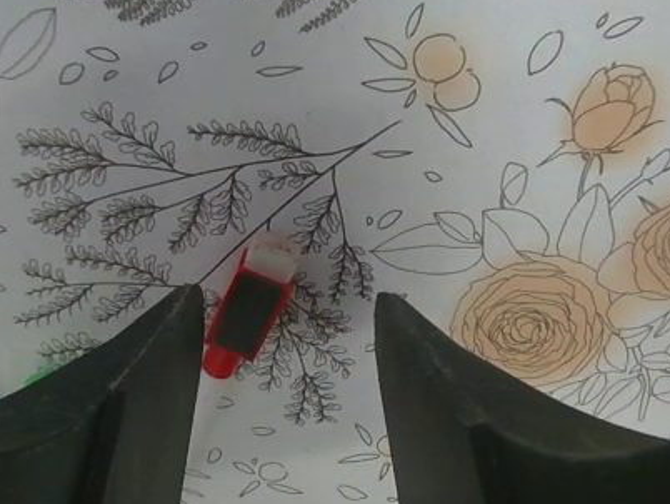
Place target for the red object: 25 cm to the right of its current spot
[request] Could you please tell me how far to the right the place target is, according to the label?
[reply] 25 cm
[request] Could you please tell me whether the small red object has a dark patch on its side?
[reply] Yes, it does.
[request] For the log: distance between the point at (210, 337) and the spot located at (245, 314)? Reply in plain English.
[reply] My estimate is 0.012m.
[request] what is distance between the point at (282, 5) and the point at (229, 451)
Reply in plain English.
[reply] approx 0.124m
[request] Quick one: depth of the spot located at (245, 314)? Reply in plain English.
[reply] Around 0.151m.
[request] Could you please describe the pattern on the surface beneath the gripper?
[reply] It has line drawings of leafy branches and flowers, with some of the flowers tinted orange.
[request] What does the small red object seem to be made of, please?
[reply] It seems to be made of plastic.
